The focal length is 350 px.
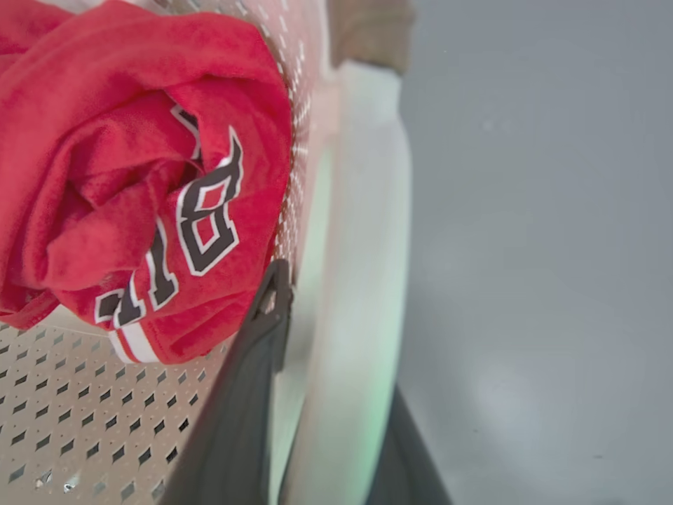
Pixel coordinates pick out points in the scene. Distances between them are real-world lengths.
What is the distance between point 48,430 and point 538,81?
43.3 cm

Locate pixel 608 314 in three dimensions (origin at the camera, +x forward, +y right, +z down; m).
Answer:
(0.392, 0.284, 0.065)

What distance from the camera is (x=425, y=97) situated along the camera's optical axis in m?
0.31

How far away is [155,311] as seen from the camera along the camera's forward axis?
149 mm

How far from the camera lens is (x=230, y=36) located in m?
0.14

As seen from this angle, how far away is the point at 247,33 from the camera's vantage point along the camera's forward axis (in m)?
0.14

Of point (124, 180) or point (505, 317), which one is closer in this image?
point (124, 180)

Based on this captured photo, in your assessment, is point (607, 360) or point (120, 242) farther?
point (607, 360)

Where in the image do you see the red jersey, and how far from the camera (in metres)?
(95,175), 0.129 metres

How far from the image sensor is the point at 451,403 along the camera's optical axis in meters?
0.40

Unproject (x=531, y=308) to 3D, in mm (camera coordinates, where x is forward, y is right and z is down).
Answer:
(391, 204, 59)

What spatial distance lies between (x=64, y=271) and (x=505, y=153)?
34.4cm

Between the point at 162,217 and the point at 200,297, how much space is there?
4.0cm

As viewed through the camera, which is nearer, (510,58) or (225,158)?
(225,158)

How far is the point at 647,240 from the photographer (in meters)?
0.36

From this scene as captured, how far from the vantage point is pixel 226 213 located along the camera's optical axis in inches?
5.85

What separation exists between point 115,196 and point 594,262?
0.42 meters

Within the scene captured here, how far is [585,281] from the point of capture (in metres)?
0.38
